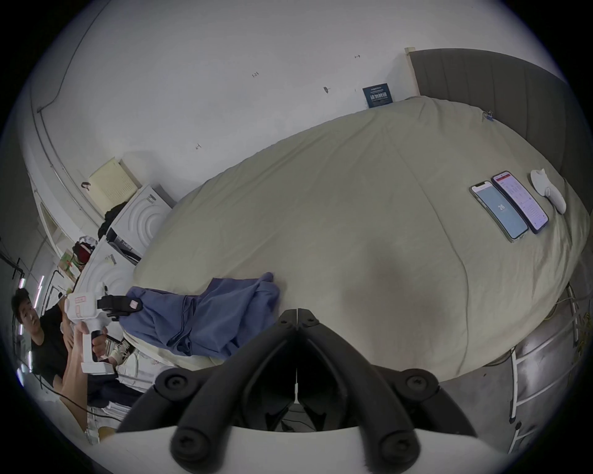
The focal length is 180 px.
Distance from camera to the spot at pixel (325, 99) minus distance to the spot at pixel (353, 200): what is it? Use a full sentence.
The spot at pixel (325, 99) is farther from the camera than the spot at pixel (353, 200) by 19.9 inches.
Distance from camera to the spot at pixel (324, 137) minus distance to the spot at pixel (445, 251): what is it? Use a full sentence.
The spot at pixel (324, 137) is farther from the camera than the spot at pixel (445, 251) by 18.3 inches.
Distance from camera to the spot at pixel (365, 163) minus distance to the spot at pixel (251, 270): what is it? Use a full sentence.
The spot at pixel (365, 163) is farther from the camera than the spot at pixel (251, 270) by 2.5 inches.
